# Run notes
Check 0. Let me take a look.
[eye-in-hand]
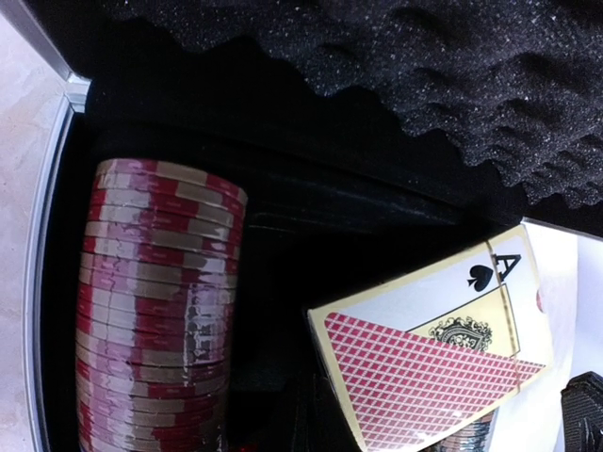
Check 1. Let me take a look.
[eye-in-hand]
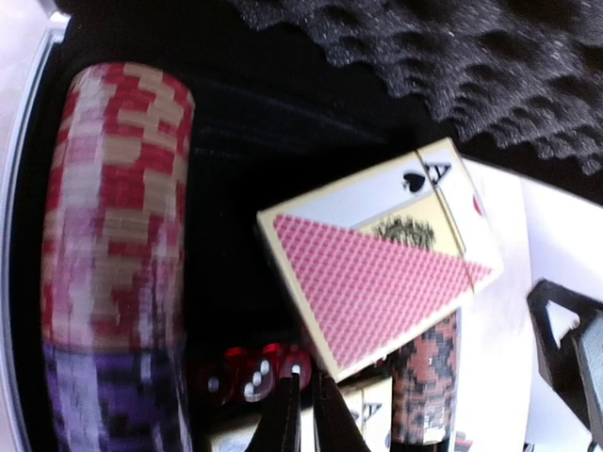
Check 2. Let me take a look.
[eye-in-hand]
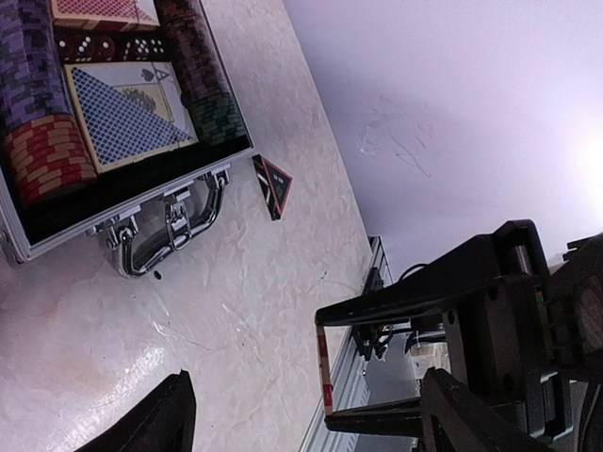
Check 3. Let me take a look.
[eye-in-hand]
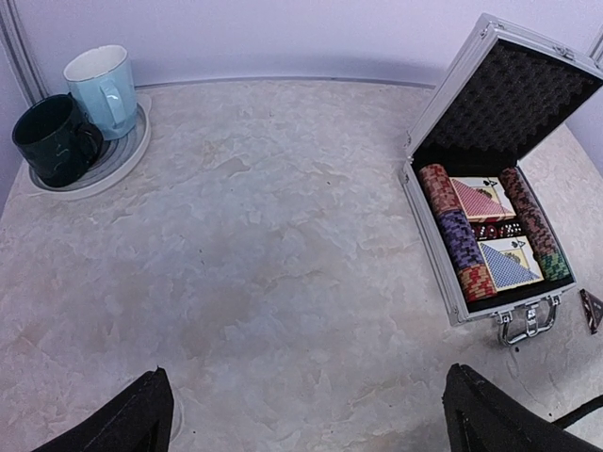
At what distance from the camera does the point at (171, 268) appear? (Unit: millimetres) 319 millimetres
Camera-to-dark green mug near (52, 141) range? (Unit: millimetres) 282 millimetres
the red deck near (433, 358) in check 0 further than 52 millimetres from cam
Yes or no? Yes
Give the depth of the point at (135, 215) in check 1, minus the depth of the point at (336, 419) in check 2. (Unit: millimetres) -50 millimetres
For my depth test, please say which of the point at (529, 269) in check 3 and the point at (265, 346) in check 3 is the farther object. The point at (529, 269) in check 3
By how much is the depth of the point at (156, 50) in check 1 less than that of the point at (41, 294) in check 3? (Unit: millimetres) 202 millimetres
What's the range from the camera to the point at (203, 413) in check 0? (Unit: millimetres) 62 millimetres
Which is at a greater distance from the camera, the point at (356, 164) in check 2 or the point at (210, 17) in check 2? The point at (356, 164) in check 2
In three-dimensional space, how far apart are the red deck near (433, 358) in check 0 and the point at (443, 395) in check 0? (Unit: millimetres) 16 millimetres
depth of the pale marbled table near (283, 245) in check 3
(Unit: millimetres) 349 millimetres
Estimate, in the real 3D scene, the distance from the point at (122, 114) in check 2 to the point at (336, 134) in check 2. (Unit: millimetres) 552 millimetres
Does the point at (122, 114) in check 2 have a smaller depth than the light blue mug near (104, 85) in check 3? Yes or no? Yes
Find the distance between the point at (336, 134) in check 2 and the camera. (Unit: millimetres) 672 millimetres
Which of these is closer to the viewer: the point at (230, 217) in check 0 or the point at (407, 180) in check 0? The point at (230, 217) in check 0
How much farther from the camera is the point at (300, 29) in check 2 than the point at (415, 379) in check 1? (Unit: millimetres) 464 millimetres
